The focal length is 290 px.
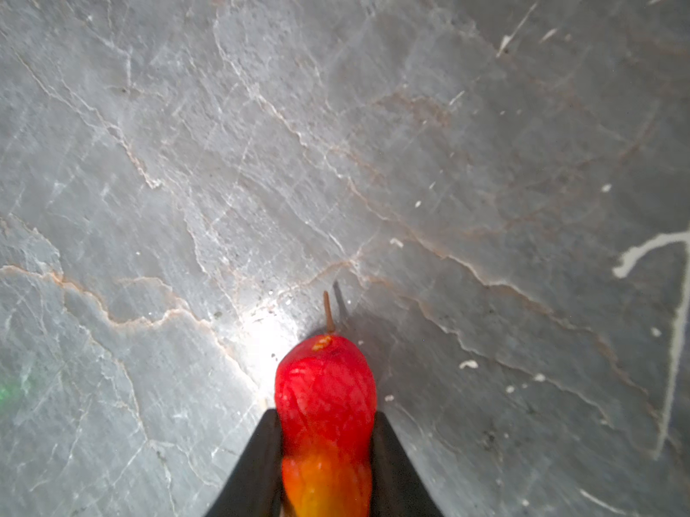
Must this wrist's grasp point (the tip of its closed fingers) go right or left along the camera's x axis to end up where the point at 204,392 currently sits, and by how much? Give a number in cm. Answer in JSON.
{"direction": "left", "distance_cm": 5.4}

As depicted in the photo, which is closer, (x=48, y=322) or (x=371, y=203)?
(x=371, y=203)

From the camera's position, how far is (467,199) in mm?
99

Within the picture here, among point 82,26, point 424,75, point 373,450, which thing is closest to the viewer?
point 373,450

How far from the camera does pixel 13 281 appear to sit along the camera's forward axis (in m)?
0.135

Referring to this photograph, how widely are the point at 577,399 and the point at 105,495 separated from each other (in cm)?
20.5

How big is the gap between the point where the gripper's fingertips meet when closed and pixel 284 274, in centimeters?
5.0

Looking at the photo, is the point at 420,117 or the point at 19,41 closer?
the point at 420,117

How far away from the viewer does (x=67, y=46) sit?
12.1cm

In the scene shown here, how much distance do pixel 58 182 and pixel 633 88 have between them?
0.220 m

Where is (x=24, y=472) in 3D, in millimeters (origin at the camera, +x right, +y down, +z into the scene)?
(-169, 106, 144)

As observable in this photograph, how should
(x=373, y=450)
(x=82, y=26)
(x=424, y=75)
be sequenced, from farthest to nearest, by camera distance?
(x=82, y=26)
(x=424, y=75)
(x=373, y=450)

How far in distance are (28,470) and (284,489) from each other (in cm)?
17.2

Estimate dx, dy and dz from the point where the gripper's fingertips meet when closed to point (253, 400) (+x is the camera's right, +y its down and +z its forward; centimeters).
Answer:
(-3.2, 0.5, 2.3)

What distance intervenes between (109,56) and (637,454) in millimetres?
237

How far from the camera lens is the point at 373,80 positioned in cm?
10.1

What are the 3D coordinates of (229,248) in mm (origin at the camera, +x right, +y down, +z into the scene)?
(-47, -4, 114)

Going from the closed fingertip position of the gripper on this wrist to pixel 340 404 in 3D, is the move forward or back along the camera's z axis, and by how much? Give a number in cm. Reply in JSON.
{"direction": "back", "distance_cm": 1.8}

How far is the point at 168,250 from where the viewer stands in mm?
119

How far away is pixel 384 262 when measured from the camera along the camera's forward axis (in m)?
0.105

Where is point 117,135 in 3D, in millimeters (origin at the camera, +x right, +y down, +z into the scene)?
(-98, -50, 120)

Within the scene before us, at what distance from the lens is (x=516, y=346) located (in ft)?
0.327

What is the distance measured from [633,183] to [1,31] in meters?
0.261

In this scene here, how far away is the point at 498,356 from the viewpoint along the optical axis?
0.330ft

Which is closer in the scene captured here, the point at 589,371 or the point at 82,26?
the point at 589,371

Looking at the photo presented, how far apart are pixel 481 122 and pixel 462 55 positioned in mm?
21

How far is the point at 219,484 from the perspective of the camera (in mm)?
124
